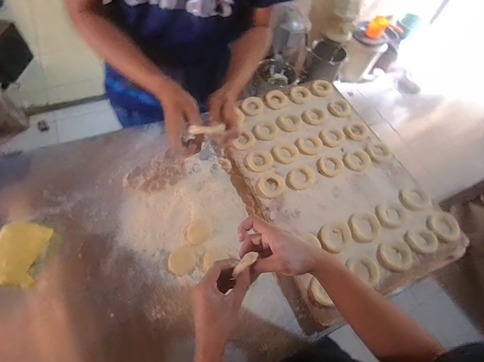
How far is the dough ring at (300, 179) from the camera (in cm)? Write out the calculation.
Edge pixels: (286, 178), (315, 178)
Real size ≈ 7.2 cm
Apparent size = 315 - 286 = 29 px
Focal length ≈ 260 px
Depth = focal length * real size / apparent size = 260 * 7.2 / 29 = 64.6 cm
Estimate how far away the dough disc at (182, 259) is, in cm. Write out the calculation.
Edge pixels: (182, 246), (182, 276)
Real size ≈ 6.2 cm
Apparent size = 276 - 246 = 30 px
Depth = focal length * real size / apparent size = 260 * 6.2 / 30 = 53.7 cm
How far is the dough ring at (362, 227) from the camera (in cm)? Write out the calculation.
Edge pixels: (349, 226), (381, 226)
Real size ≈ 7.2 cm
Apparent size = 381 - 349 = 32 px
Depth = focal length * real size / apparent size = 260 * 7.2 / 32 = 58.5 cm
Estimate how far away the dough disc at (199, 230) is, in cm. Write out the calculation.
Edge pixels: (198, 218), (198, 244)
Real size ≈ 5.9 cm
Apparent size = 244 - 218 = 26 px
Depth = focal length * real size / apparent size = 260 * 5.9 / 26 = 59.0 cm
